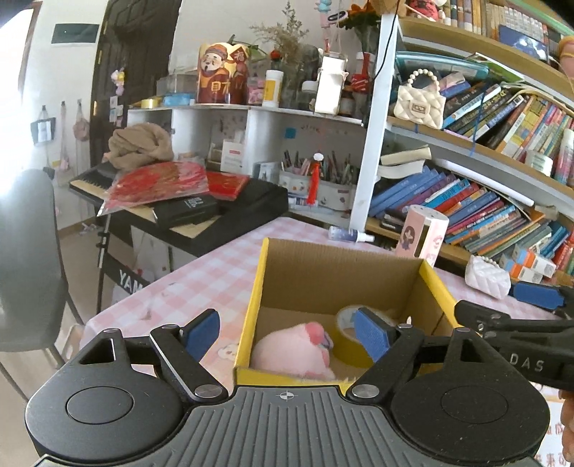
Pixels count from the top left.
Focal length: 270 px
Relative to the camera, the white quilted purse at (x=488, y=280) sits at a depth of 48.5 cm.
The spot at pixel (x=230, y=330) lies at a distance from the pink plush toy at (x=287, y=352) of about 15.2 cm.
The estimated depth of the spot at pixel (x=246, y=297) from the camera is 41.2 cm.
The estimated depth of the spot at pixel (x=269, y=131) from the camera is 89.0 cm.
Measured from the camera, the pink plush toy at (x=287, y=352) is 21.5 cm away.
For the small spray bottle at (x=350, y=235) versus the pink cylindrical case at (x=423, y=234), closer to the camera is the pink cylindrical case.
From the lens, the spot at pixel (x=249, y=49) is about 75.3 cm away.
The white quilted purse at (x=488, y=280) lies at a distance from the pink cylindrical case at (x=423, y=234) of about 25.6 cm.
